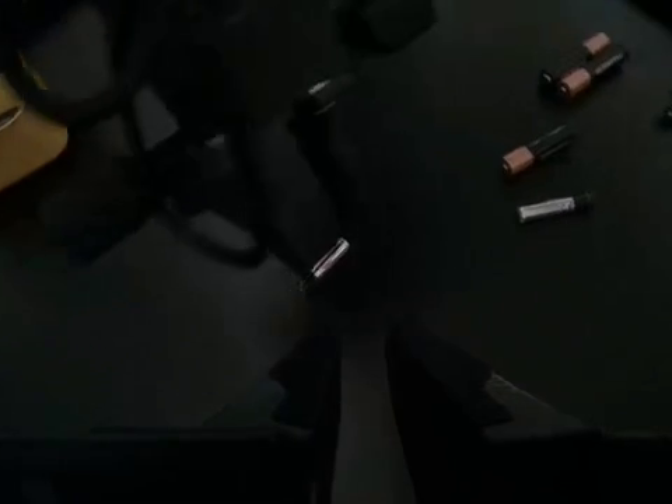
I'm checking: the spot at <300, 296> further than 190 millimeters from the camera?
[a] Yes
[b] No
[a]
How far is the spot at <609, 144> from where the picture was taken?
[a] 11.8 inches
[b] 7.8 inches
[a]
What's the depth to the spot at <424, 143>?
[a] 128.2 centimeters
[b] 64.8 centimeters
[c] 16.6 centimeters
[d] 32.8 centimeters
[d]
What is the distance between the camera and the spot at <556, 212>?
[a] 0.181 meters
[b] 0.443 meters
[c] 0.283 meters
[c]
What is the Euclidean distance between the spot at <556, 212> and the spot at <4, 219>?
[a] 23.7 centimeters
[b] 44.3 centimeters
[b]
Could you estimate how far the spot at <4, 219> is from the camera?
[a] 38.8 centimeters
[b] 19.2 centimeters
[a]
